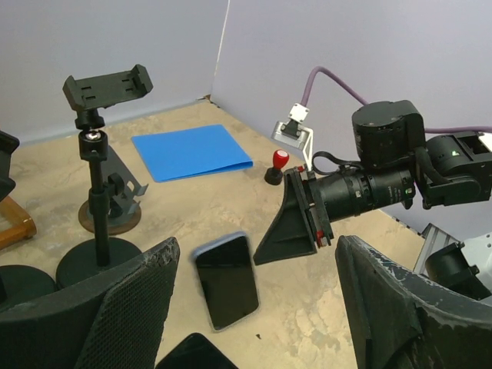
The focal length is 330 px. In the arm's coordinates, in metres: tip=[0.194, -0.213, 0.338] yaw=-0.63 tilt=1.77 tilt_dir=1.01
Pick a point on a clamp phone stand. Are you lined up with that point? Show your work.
Clamp phone stand: at (4, 286)
Where the gripper would land if lowered straight down: below the image
Error right in the image: about -0.236 m
Error up in the image: about 0.131 m
Image right, in the arm's axes = (cos(yaw), sin(yaw)) = (cos(-0.63), sin(-0.63)) = (0.808, -0.589)
Image up, in the arm's axes = (-sin(yaw), cos(yaw)) = (0.589, 0.808)
Move = error right * image right + error up * image up = -0.236 * (0.808, -0.589) + 0.131 * (0.589, 0.808) = (-0.114, 0.245) m
Target = tip + move = (0.194, -0.213) + (-0.114, 0.245) = (0.080, 0.032) m
Distance to move = sqrt((-0.114)^2 + 0.245^2) = 0.270 m
Lined up (within 0.02 m)? 0.270 >= 0.02, so no
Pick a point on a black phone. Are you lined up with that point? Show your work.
Black phone: at (232, 307)
Where the gripper would land if lowered straight down: below the image
Error right in the image: about 0.025 m
Error up in the image: about 0.154 m
Image right, in the arm's axes = (cos(yaw), sin(yaw)) = (cos(-0.63), sin(-0.63)) = (0.808, -0.589)
Image up, in the arm's axes = (-sin(yaw), cos(yaw)) = (0.589, 0.808)
Move = error right * image right + error up * image up = 0.025 * (0.808, -0.589) + 0.154 * (0.589, 0.808) = (0.111, 0.110) m
Target = tip + move = (0.194, -0.213) + (0.111, 0.110) = (0.305, -0.103) m
Distance to move = sqrt(0.111^2 + 0.110^2) = 0.156 m
Lined up (within 0.02 m)? 0.156 >= 0.02, so no
